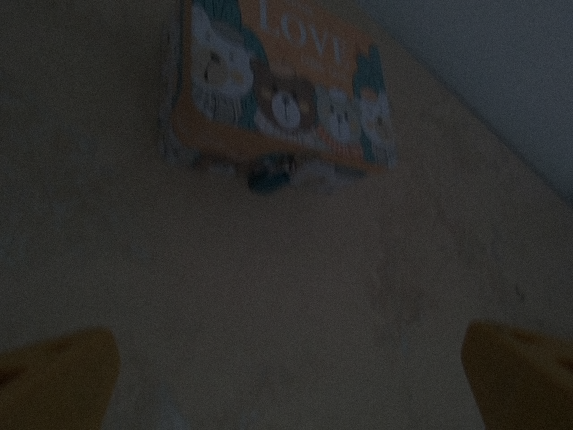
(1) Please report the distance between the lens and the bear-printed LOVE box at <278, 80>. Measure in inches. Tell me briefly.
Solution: Maybe 9.1 inches.
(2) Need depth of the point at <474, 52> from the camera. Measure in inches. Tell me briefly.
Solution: Depth: 22.6 inches.
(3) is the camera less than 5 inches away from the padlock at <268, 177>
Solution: No
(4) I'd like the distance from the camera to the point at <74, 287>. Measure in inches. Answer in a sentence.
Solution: Its depth is about 7.8 inches.
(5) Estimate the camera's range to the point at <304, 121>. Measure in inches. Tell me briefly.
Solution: Roughly 9.2 inches.
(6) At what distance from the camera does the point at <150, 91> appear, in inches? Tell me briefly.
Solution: Maybe 10.1 inches.
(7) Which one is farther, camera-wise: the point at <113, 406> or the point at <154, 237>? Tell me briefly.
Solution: Farther: the point at <154, 237>
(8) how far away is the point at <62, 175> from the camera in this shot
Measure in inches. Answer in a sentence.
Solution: The depth is 8.2 inches.
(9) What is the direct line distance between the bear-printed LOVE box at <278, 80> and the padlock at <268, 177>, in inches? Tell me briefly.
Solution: approx 2.8 inches
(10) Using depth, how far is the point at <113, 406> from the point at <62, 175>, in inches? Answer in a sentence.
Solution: They're about 5.4 inches apart.
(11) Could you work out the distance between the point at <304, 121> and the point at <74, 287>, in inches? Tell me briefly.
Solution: Somewhere around 6.8 inches.
